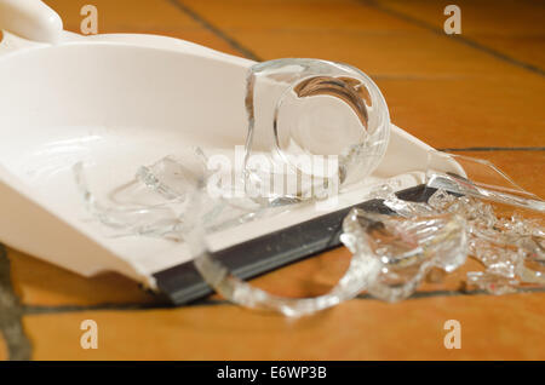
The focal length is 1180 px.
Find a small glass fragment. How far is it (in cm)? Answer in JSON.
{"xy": [405, 248], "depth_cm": 54.9}
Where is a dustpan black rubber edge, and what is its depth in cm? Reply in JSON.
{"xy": [273, 250], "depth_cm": 55.1}
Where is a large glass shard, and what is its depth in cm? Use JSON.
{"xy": [313, 125], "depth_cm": 63.9}
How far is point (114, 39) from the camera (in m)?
0.705
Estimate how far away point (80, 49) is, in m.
0.692
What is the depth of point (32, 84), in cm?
67.4
